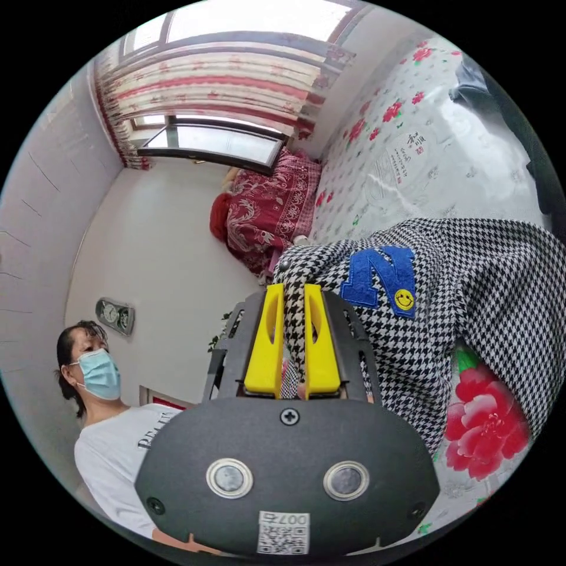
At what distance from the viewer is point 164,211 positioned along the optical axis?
141.4cm

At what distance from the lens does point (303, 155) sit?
4.517ft

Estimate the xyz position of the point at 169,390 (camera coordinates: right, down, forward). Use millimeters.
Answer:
(-1182, 1033, 1278)

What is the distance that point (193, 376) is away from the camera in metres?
1.368

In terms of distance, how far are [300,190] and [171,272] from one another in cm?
145.9

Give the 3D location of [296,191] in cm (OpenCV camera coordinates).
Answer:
(10.8, -87.1, 132.5)

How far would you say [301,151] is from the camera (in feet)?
4.503

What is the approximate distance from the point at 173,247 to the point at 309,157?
1708 mm

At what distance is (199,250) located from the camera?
1509mm

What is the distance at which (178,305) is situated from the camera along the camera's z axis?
1.413 meters

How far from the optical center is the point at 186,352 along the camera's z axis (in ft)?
4.538

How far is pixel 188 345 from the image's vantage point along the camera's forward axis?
1.400 meters

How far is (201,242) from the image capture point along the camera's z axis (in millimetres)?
1518

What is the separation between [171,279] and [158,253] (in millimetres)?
326

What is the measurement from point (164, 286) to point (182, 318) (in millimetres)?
364

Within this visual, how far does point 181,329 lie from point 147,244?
970mm

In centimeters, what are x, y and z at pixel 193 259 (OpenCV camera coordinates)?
(-90.3, -30.7, 148.7)

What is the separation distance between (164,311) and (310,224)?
157.5 centimetres
